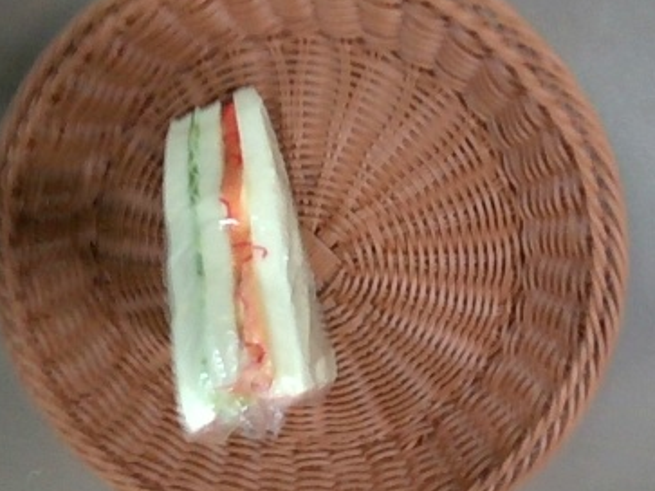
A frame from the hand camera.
From the camera's viewpoint, the farther of point (401, 351) and point (175, 257) is point (401, 351).
The depth of point (188, 230) is 28.4 cm.
Of point (583, 425) and point (69, 56), the one in front from the camera's view is point (69, 56).
Between point (643, 372) and point (40, 94), the one closer to the camera is point (40, 94).
